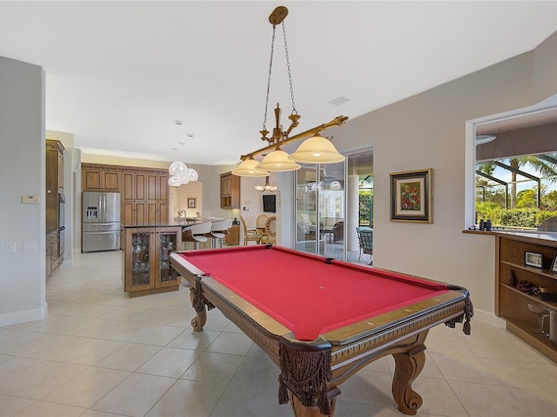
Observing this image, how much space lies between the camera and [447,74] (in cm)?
315

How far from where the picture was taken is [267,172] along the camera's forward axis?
2824 mm

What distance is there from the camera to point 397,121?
3.94 m

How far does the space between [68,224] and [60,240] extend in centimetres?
52

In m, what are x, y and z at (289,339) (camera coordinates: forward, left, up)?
(1.03, -0.04, -0.50)

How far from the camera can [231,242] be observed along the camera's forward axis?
8.81m

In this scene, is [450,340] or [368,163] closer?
[450,340]

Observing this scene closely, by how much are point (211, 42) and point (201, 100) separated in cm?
147

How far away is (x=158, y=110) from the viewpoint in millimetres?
4363

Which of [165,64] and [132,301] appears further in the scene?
[132,301]

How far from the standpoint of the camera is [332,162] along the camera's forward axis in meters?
2.33

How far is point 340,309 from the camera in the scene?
1415mm

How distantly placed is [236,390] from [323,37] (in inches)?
119

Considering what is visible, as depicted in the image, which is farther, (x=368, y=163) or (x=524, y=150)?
(x=368, y=163)

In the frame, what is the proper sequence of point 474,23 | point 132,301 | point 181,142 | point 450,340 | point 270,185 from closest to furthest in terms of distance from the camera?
1. point 474,23
2. point 450,340
3. point 132,301
4. point 181,142
5. point 270,185

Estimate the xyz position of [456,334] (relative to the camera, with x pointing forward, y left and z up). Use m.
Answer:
(2.88, -1.92, -1.36)

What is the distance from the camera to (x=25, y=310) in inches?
121

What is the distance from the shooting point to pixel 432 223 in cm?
351

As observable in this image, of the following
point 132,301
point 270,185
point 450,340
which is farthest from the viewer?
point 270,185

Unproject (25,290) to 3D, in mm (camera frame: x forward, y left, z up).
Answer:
(3082, 2862, -926)

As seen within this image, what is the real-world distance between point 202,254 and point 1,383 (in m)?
1.70

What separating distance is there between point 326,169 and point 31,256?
540 cm

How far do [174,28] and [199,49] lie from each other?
340mm
